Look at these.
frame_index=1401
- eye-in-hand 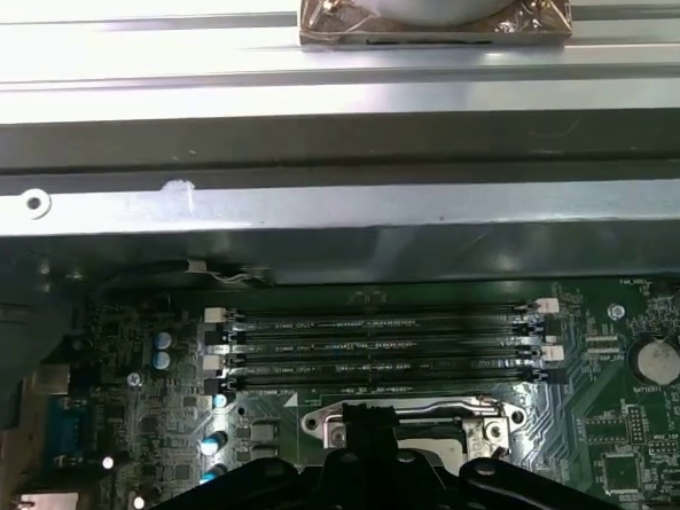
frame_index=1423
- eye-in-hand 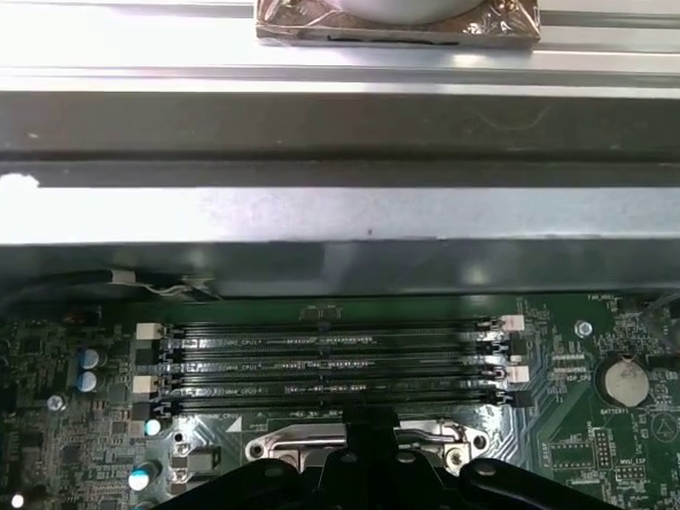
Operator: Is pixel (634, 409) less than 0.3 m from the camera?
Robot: yes
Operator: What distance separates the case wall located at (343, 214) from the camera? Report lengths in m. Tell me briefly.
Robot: The case wall located at (343, 214) appears at a camera distance of 0.055 m.
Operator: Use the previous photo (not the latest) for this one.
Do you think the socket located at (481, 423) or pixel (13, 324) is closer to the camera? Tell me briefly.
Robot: Of the socket located at (481, 423) and pixel (13, 324), the camera is closer to pixel (13, 324).
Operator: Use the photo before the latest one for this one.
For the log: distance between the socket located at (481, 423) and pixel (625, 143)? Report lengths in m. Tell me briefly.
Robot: The segment joining the socket located at (481, 423) and pixel (625, 143) has a length of 0.163 m.
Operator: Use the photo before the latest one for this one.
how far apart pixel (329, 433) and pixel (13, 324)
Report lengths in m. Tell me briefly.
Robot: From pixel (329, 433) to pixel (13, 324) it is 0.131 m.
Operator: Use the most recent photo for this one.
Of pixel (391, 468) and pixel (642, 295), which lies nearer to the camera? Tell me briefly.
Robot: Of pixel (391, 468) and pixel (642, 295), nearest the camera position is pixel (391, 468).
